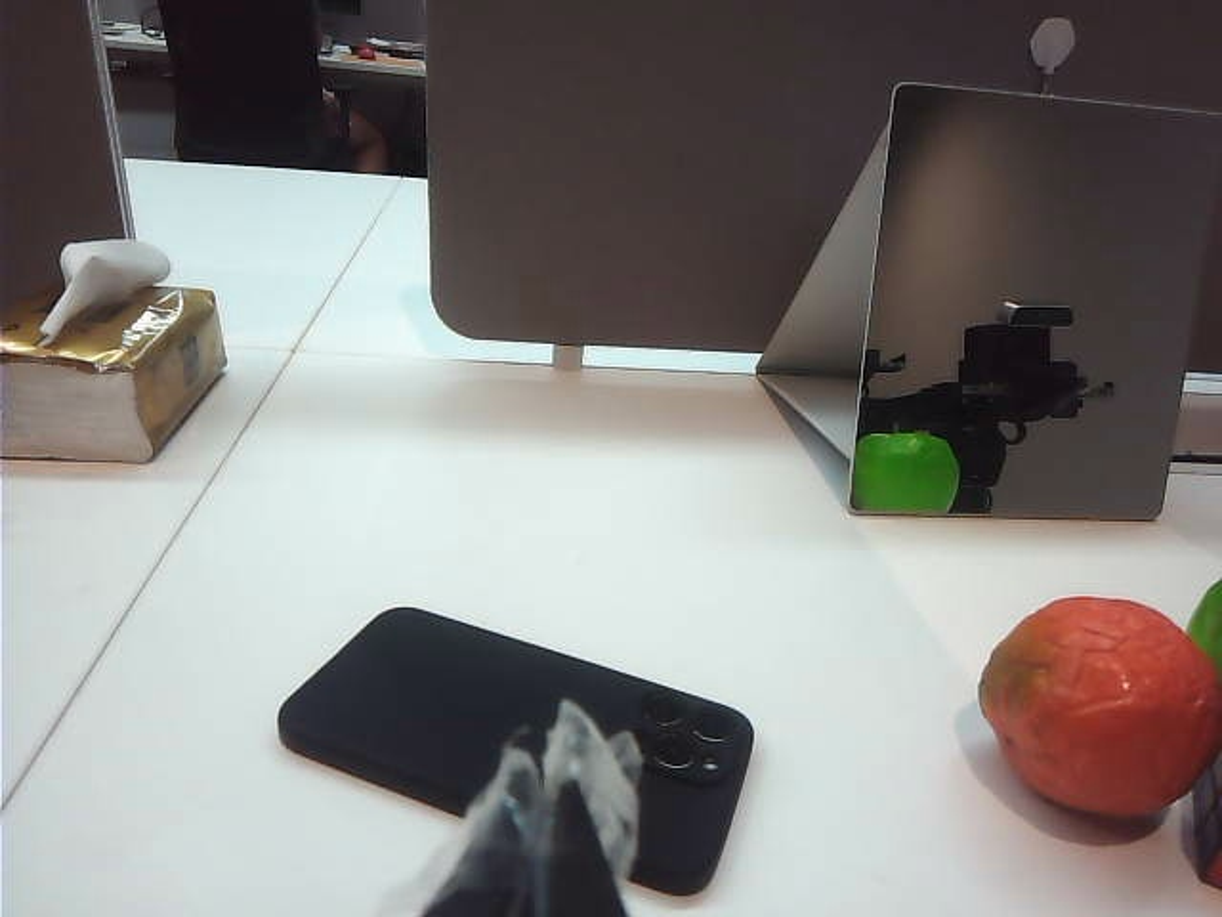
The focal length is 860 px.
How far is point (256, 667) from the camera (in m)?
0.343
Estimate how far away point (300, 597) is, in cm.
38.6
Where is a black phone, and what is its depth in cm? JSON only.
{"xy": [442, 717], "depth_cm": 31.3}
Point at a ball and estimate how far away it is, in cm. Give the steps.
Position in the image: (1102, 705)
Endpoints: (1025, 785), (1180, 629)
Apparent size = √((1180 − 1025)² + (785 − 629)²) = 220 px
Physical size ≈ 7.5 cm
Depth = focal length × physical size / apparent size = 860 × 7.5 / 220 = 29.3 cm
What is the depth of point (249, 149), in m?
2.333
